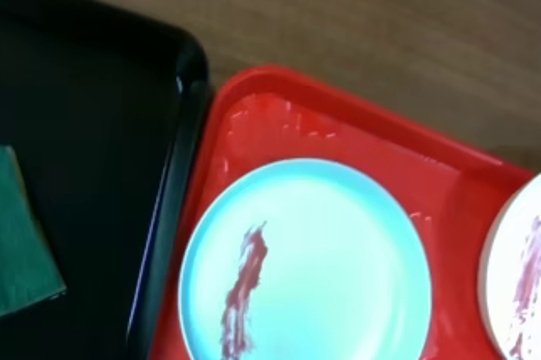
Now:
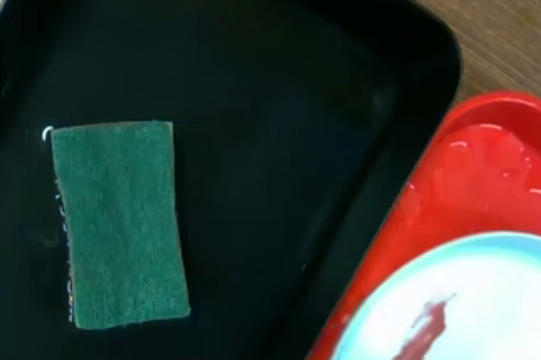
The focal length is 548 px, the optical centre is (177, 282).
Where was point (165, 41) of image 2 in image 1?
out of view
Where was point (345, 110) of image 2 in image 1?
[145, 111]
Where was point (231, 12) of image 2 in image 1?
[37, 62]
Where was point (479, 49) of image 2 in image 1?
[231, 45]
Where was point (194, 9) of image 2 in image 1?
[8, 66]
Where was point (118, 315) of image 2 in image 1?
[6, 301]
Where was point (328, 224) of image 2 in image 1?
[160, 197]
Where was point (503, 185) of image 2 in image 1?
[284, 136]
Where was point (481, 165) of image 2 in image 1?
[262, 125]
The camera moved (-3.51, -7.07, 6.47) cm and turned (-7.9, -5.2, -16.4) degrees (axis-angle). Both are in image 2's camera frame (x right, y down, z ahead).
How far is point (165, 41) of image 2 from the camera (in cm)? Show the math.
Match in image 1: out of view, so can't triangulate
Estimated depth: about 26.0 cm
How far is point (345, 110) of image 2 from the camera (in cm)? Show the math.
Match in image 1: (145, 111)
Lens distortion: small
With the camera's turn undone = (145, 111) rotated by (7.9, 5.2, 16.4) degrees = (257, 29)
Shift in x = 257 - 345 = -88 px
Pixels from centre = 257 - 177 = 80 px
Depth = (focal length * move right - pixels from centre * move ahead) / shift = (548 * (-3.51) - 80 * 6.47) / (-88) = (-1923.48 - 517.6) / (-88) = -2441.08 / (-88) = 27.7 cm
